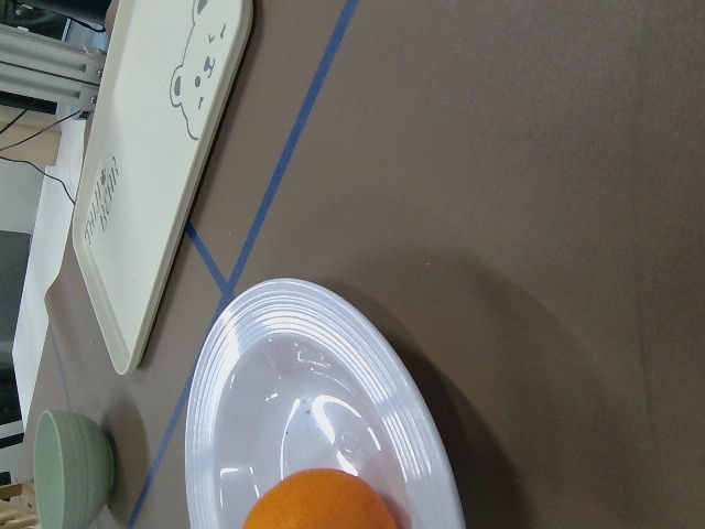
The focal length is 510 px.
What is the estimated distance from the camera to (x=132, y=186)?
516 millimetres

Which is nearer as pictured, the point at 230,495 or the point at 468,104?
the point at 468,104

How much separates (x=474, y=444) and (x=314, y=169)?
0.567 feet

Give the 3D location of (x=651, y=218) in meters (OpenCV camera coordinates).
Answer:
(0.098, -0.014, 0.166)

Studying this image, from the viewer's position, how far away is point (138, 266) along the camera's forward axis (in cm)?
49.6

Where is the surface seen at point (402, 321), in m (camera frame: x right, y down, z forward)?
(0.024, 0.028, 0.245)

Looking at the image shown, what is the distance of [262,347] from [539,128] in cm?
17.9

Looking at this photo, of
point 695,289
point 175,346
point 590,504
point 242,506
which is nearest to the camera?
point 695,289

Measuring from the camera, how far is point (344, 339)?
0.224m

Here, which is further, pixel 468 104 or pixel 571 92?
pixel 468 104

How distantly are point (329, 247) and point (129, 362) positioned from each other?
11.27 inches

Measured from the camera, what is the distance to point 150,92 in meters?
0.487

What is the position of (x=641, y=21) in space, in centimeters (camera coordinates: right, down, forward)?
(9.7, -8.1, 17.0)

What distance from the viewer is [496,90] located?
21.1cm

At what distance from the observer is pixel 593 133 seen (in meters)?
0.181

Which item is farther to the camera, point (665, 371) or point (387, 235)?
point (387, 235)

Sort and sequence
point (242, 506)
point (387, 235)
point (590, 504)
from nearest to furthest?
point (590, 504)
point (387, 235)
point (242, 506)

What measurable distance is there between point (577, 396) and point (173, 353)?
347 millimetres

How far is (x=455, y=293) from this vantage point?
0.729ft

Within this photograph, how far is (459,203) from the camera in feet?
0.729

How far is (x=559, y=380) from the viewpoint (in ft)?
0.614

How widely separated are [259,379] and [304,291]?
7.8cm

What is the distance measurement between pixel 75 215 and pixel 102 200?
80mm
